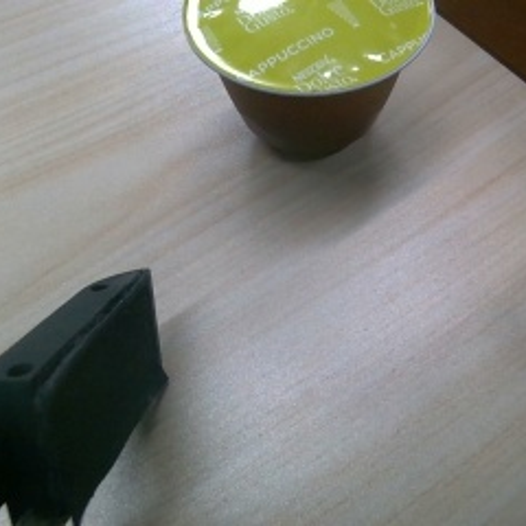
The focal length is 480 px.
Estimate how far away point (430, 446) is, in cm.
9.6
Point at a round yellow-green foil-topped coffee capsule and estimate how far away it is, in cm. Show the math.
Pixel: (290, 47)
Edges: (193, 47), (421, 47)
Size in the image = 421 - 193 = 228 px
Real size ≈ 4.6 cm
Distance from the camera = focal length * real size / size in the image = 480 * 4.6 / 228 = 9.7 cm
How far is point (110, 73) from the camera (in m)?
0.145
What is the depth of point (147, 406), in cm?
9.2
